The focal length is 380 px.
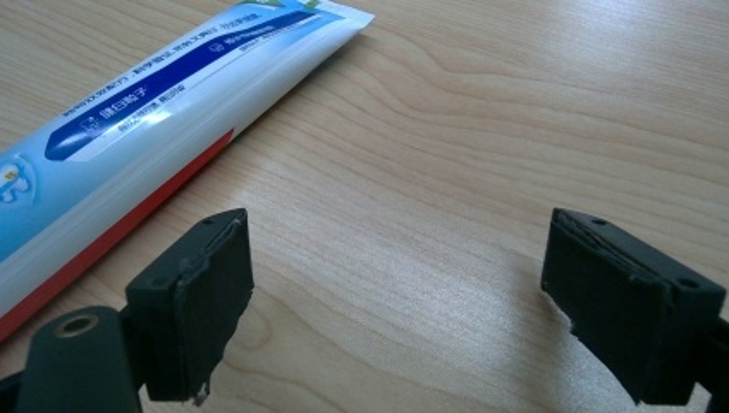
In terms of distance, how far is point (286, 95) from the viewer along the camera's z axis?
0.499ft

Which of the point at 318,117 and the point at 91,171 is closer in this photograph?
the point at 91,171

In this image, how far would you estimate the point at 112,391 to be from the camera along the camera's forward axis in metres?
0.047

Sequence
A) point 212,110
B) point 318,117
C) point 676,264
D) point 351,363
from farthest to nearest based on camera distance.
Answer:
point 318,117 > point 212,110 > point 351,363 > point 676,264

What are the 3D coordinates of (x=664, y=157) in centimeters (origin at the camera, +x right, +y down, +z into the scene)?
(10.2, -1.6, 12.5)

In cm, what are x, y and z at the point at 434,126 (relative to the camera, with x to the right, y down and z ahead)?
(2.6, -3.0, 13.9)

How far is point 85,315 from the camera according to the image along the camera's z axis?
0.061 meters

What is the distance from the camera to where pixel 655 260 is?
6.3 centimetres

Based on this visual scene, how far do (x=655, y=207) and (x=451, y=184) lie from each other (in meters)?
0.064

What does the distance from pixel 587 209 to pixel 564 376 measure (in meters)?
0.052

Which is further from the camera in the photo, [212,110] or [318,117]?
[318,117]

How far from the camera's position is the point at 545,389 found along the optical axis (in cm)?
9.6

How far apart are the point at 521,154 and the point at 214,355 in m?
0.112

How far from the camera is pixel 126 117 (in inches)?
4.40

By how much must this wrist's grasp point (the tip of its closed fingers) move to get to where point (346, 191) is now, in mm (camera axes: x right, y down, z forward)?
(-15, -11, 16)

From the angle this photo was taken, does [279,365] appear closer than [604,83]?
Yes

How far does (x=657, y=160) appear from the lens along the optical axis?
125 mm

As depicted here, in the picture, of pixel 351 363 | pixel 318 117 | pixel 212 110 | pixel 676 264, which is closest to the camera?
pixel 676 264

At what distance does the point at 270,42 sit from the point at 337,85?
30mm

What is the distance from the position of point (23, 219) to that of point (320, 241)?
0.079m

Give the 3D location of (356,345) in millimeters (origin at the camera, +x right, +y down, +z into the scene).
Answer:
(-2, 39, 104)

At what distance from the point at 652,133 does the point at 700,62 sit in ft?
0.144

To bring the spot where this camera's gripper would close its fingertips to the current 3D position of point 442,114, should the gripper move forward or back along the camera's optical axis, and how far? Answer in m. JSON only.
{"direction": "forward", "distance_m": 0.029}

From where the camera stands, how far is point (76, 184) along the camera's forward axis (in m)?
0.103

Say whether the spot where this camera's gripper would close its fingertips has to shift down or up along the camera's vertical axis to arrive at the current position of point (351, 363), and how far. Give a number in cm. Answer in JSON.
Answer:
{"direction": "down", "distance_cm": 3.7}

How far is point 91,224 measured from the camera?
0.351 ft

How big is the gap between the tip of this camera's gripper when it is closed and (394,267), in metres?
0.012
